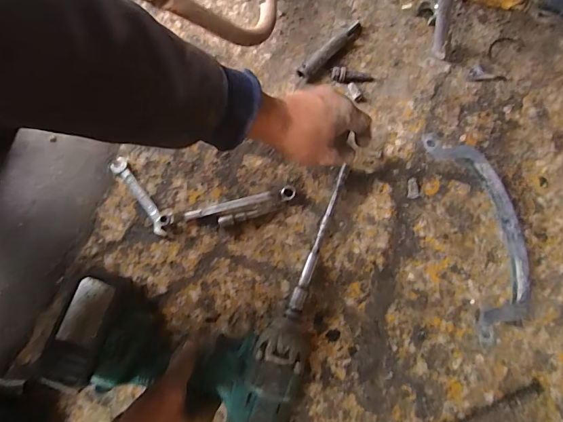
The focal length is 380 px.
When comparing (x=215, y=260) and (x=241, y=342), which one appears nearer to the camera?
(x=241, y=342)

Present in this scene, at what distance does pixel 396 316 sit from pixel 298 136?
247 mm

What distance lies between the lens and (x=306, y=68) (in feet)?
1.640

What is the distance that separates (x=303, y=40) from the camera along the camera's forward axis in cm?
53.1

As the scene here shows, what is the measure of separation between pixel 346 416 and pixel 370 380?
46mm

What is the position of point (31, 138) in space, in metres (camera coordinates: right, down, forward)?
(-0.321, -0.094, 0.489)

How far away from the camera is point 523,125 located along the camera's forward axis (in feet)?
1.662

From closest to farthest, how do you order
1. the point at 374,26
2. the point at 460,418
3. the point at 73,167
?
the point at 460,418, the point at 73,167, the point at 374,26

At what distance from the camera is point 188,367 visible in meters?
0.373

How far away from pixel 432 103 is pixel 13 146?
55.0 cm

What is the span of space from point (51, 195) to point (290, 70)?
35.5 centimetres

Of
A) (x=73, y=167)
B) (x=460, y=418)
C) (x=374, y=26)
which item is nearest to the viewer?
(x=460, y=418)

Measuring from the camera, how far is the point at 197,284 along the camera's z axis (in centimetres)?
45.6

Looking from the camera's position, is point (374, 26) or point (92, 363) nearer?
point (92, 363)

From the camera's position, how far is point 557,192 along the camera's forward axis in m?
0.481

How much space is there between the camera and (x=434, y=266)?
0.462m

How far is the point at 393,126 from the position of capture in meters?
0.505

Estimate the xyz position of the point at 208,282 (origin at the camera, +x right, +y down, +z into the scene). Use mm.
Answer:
(-87, 85, 455)

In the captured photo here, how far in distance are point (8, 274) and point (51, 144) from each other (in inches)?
6.65

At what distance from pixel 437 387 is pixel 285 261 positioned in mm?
222

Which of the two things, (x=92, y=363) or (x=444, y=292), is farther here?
(x=444, y=292)

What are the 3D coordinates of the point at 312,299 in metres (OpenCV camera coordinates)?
(0.037, 0.105, 0.453)

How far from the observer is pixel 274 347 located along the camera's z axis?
0.390m
